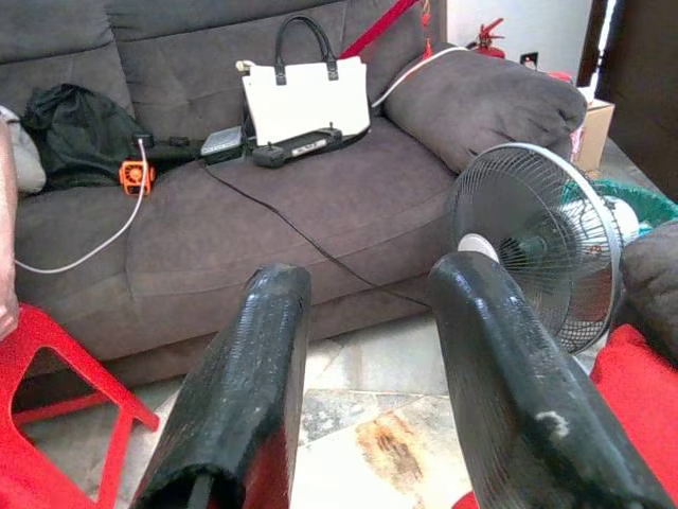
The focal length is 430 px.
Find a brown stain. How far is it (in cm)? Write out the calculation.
Pixel: (392, 450)
Endpoints: (377, 474), (422, 446)
Size in the image = √((422 - 377)² + (474 - 446)²) = 53 px
Actual size ≈ 10.5 cm
Distance = focal length × actual size / size in the image = 430 × 10.5 / 53 = 85.2 cm
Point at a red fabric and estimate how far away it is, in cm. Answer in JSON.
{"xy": [375, 29], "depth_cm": 105.6}
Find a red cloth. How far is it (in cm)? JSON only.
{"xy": [634, 379], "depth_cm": 42.4}
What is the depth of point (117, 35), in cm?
109.9
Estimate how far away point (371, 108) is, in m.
1.163
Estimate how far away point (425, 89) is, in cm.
100.8
